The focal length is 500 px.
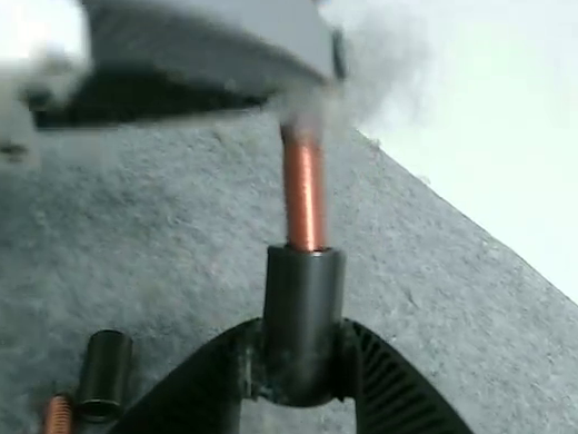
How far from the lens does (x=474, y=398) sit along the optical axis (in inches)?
11.28

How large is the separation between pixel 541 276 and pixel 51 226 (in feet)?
1.31

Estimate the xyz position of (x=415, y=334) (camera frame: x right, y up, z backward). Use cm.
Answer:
(8.0, -7.4, -31.1)

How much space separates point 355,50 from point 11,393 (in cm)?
44.1

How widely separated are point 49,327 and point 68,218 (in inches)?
2.77

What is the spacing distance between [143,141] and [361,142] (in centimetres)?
23.6

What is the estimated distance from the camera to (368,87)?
52.2cm

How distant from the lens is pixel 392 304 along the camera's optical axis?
0.33m

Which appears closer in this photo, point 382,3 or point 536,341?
point 536,341

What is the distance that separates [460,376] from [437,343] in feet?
0.08

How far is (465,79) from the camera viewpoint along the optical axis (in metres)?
0.46

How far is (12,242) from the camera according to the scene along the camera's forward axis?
0.25 metres

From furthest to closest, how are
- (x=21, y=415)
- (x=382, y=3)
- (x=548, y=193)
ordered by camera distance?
(x=382, y=3) > (x=548, y=193) > (x=21, y=415)

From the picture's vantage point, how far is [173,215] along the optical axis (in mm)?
309

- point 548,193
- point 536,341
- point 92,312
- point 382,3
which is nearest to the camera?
point 92,312

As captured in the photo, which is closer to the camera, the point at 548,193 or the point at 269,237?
the point at 269,237

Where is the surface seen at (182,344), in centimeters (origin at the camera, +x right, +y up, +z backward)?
(-5.0, -6.0, -23.9)

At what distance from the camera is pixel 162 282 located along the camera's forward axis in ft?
0.87

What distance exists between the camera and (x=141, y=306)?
0.810ft

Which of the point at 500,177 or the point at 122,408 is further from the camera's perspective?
the point at 500,177

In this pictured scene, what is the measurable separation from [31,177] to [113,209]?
45mm

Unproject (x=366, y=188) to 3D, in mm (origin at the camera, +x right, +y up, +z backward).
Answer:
(68, 25, -440)

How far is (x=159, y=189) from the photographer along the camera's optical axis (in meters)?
0.32
